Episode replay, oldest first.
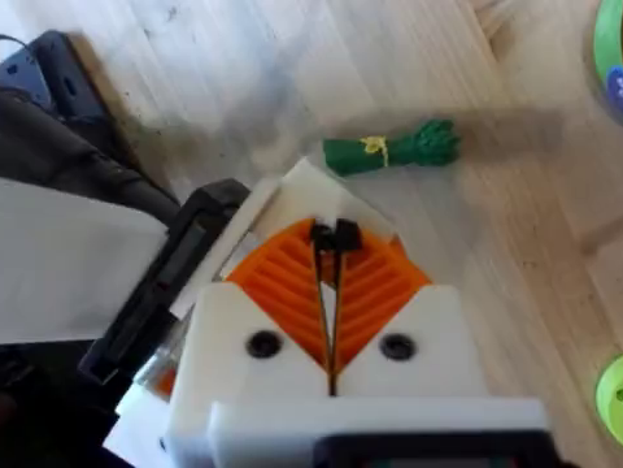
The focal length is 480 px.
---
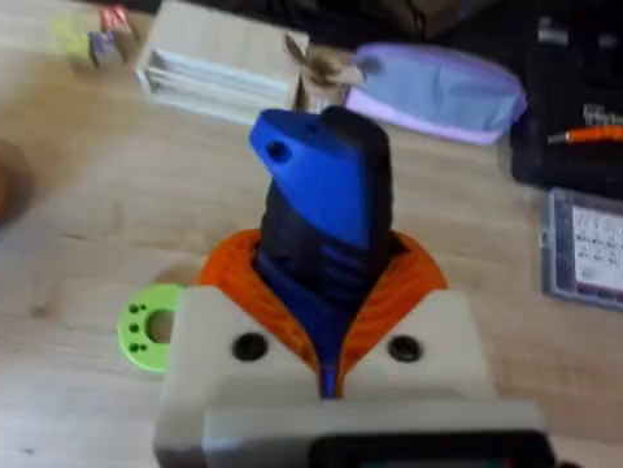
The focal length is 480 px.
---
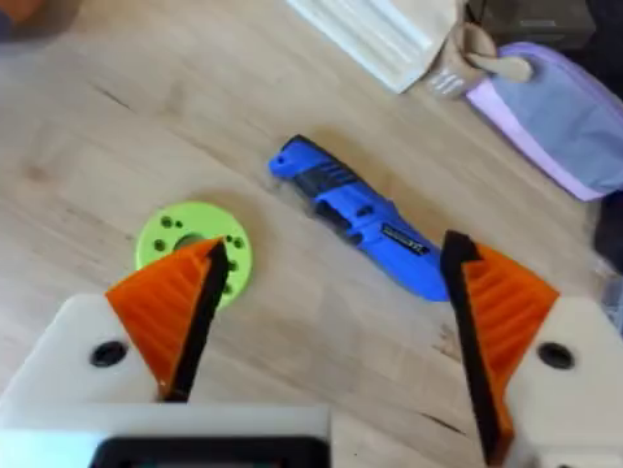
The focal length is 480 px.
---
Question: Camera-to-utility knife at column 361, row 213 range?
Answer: ~41.0 cm

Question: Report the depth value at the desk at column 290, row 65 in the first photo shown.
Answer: ~37.1 cm

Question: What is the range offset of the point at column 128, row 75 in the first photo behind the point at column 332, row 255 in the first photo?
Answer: ~21.5 cm

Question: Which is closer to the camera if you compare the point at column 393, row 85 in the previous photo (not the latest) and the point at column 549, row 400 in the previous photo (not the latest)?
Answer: the point at column 549, row 400 in the previous photo (not the latest)

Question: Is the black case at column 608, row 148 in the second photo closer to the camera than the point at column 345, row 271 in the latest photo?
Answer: no

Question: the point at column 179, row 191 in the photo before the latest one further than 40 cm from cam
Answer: yes

